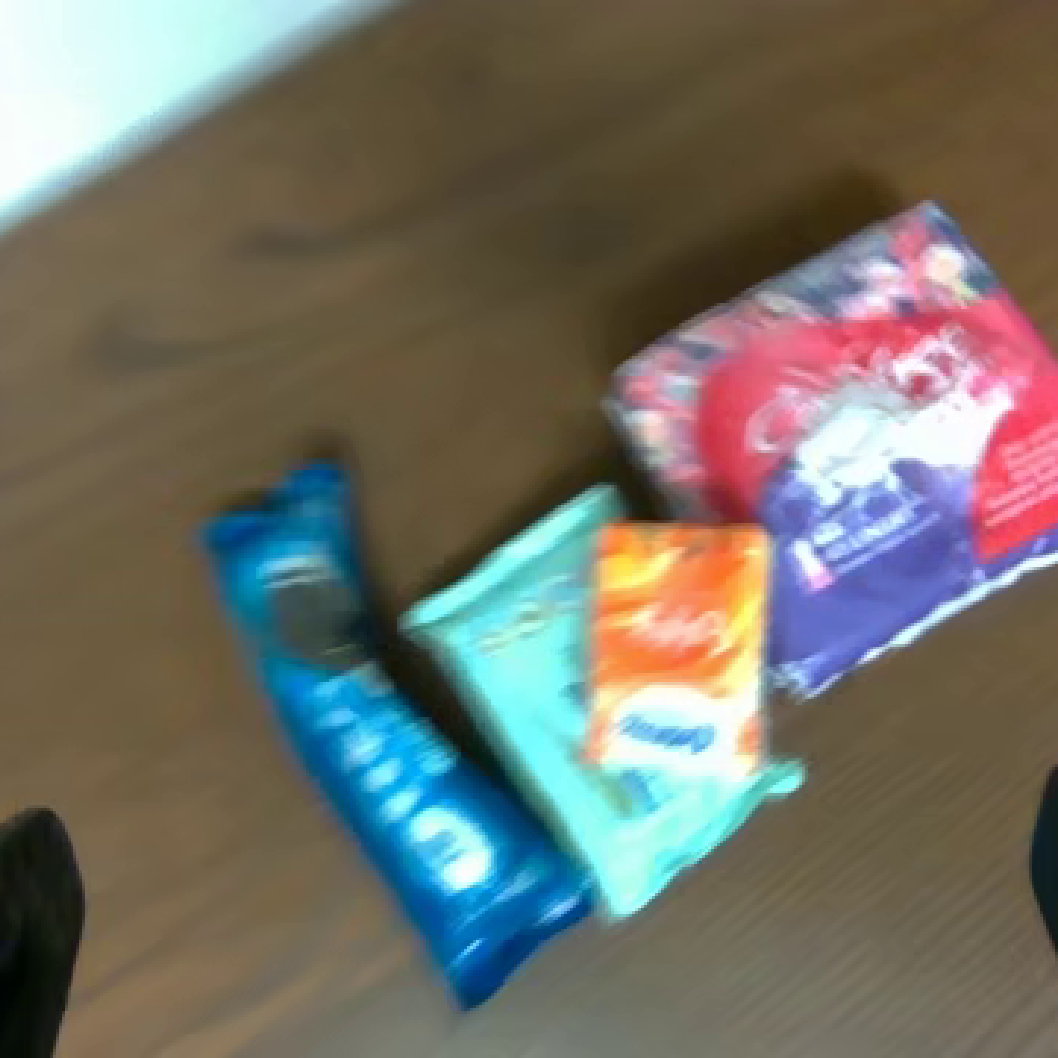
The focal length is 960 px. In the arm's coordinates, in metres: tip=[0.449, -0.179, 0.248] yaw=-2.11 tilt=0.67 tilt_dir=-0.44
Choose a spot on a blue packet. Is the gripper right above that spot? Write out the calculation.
Blue packet: pixel (489, 886)
Going straight down, the gripper lands at: (587, 792)
Offset right in the image ≈ -0.033 m
Offset up in the image ≈ -0.030 m
Image right, in the arm's axes = (cos(yaw), sin(yaw)) = (cos(-2.11), sin(-2.11)) = (-0.513, -0.858)
Image up, in the arm's axes = (-sin(yaw), cos(yaw)) = (0.858, -0.513)
Move = offset right × image right + offset up × image up = -0.033 × (-0.513, -0.858) + (-0.030) × (0.858, -0.513) = (-0.009, 0.044) m
Goal = tip + move = (0.449, -0.179) + (-0.009, 0.044) = (0.440, -0.135) m
Length of the move = √((-0.009)² + 0.044²) = 0.045 m
Lined up (within 0.02 m)? 0.045 ≥ 0.02, so no
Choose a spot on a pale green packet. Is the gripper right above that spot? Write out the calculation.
Pale green packet: pixel (639, 821)
Going straight down, the gripper lands at: (587, 792)
Offset right in the image ≈ 0.017 m
Offset up in the image ≈ -0.009 m
Image right, in the arm's axes = (cos(yaw), sin(yaw)) = (cos(-2.11), sin(-2.11)) = (-0.513, -0.858)
Image up, in the arm's axes = (-sin(yaw), cos(yaw)) = (0.858, -0.513)
Move = offset right × image right + offset up × image up = 0.017 × (-0.513, -0.858) + (-0.009) × (0.858, -0.513) = (-0.016, -0.010) m
Goal = tip + move = (0.449, -0.179) + (-0.016, -0.010) = (0.433, -0.189) m
Length of the move = √((-0.016)² + (-0.010)²) = 0.019 m
Lined up (within 0.02 m)? 0.019 < 0.02, so yes
